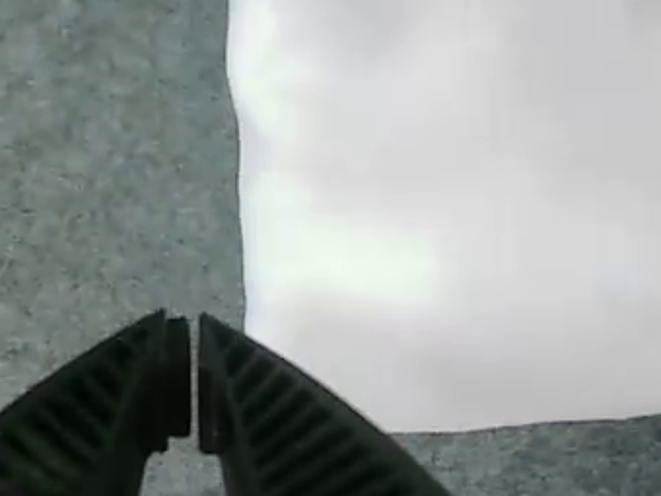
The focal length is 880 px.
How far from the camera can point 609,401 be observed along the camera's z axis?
0.162m

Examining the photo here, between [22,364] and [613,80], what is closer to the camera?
[613,80]

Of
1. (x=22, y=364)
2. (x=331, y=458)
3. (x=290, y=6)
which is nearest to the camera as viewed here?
(x=331, y=458)

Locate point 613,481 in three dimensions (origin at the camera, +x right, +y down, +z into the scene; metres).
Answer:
(0.071, 0.059, 0.235)

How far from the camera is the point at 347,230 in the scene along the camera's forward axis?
0.151 metres

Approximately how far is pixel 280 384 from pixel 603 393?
2.80 inches

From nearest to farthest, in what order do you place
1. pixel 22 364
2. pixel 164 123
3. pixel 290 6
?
pixel 290 6 < pixel 164 123 < pixel 22 364

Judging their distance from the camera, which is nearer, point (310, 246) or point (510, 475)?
point (310, 246)

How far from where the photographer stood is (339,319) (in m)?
0.154

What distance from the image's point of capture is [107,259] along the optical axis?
0.203 meters

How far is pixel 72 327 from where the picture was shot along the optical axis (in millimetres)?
210

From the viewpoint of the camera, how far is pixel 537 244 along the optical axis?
0.153 meters

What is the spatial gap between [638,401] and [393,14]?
0.263 ft

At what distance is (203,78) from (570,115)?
0.253 feet

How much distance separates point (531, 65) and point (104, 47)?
8.9 centimetres

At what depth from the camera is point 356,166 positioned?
14.9 cm

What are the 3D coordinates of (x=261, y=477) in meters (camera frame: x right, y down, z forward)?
(-0.008, 0.026, 0.099)

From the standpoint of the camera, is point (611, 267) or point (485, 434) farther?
point (485, 434)

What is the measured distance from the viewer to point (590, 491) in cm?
23.6

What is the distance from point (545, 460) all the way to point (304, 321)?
10.4cm

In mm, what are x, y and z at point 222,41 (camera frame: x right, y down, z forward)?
(-23, -43, 183)

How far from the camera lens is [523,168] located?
0.151 m

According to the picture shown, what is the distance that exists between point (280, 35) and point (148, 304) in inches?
3.43
